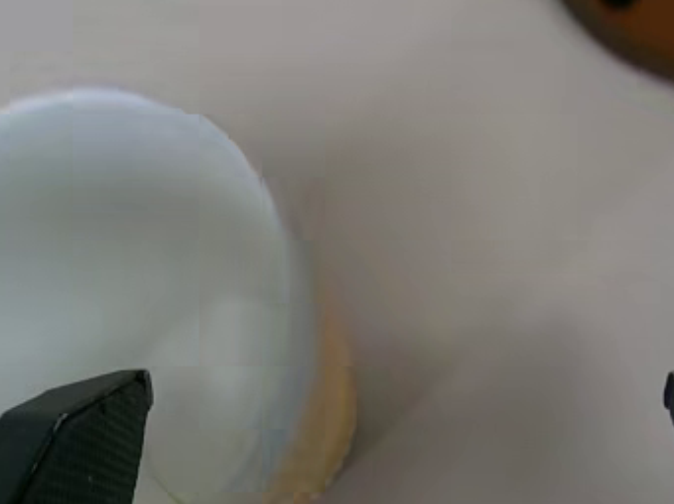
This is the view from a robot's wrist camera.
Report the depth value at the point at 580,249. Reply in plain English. I'd say 0.174 metres.
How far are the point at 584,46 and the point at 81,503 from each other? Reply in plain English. 0.162 metres or so.
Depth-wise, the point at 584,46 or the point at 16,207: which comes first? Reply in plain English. Closer: the point at 16,207
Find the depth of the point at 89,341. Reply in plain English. 0.139 metres from the camera.
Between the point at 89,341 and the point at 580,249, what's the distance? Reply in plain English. Estimated: 0.106 metres.
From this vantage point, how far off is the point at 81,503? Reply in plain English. The point at 81,503 sits about 0.076 metres away.
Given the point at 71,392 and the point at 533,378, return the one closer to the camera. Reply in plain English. The point at 71,392 sits closer.
